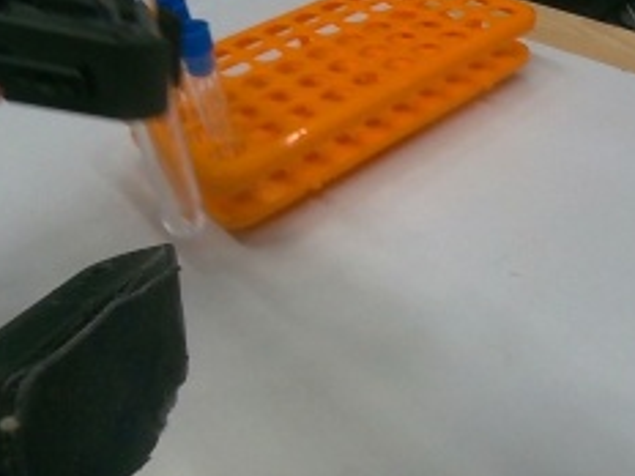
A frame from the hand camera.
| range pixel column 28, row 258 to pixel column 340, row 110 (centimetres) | 18 |
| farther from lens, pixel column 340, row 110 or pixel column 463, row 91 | pixel column 463, row 91 |
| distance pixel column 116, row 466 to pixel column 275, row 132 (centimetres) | 25 |
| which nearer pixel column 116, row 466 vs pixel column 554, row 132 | pixel column 116, row 466 |
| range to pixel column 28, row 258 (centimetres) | 34 |
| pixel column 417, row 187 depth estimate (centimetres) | 33 |
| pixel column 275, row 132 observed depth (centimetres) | 31 |
